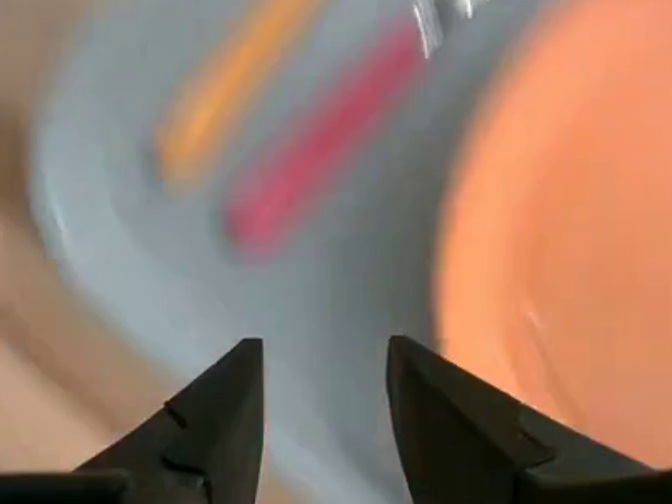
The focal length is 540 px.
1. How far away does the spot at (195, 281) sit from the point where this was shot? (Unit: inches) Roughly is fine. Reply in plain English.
In this image, the depth of the spot at (195, 281) is roughly 8 in.
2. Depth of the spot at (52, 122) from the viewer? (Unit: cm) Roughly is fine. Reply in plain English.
Along the camera's viewing axis, the spot at (52, 122) is 19 cm out.
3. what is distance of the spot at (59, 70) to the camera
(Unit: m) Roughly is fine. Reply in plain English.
Relative to the camera, the spot at (59, 70) sits at a depth of 0.19 m.
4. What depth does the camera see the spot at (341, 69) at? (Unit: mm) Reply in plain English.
The distance from the camera to the spot at (341, 69) is 200 mm.
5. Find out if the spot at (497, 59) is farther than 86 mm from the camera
Yes.
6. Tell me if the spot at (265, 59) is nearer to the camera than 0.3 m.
Yes.
